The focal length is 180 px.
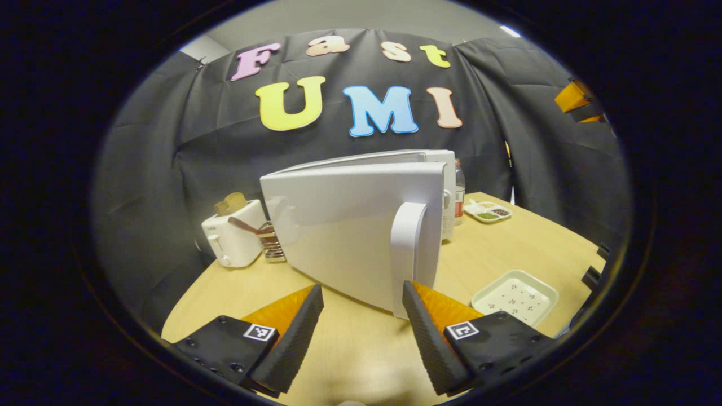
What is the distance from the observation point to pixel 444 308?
91 millimetres

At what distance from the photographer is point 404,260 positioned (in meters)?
0.147

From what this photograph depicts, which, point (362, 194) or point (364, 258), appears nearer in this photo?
point (362, 194)

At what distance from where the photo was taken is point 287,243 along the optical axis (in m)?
0.364

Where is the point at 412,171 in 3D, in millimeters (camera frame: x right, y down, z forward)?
(44, -33, 144)

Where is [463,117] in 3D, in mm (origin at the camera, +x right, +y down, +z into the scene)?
(633, -617, 843)

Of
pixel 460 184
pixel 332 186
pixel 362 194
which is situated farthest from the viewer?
pixel 460 184

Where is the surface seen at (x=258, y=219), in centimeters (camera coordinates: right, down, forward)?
(-35.0, 5.4, 55.1)

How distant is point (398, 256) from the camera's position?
0.490 ft

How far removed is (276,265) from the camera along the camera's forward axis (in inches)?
17.86

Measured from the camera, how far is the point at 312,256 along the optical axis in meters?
0.309

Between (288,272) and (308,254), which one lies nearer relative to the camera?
(308,254)

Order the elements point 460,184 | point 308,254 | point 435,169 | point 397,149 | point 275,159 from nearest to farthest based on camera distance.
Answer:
point 435,169
point 308,254
point 460,184
point 275,159
point 397,149

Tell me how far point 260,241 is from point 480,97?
148.6 cm

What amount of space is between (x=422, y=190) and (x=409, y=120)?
2.769 feet

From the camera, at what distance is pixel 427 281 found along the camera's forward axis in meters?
0.167

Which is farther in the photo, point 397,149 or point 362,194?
point 397,149

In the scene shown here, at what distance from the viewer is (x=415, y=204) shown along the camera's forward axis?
0.496 feet

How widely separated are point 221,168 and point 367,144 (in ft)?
2.338

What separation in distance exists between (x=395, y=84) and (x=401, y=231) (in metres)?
0.988

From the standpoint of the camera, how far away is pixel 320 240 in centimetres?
26.6

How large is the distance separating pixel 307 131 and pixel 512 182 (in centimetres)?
135.4

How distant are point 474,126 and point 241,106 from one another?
1318 mm
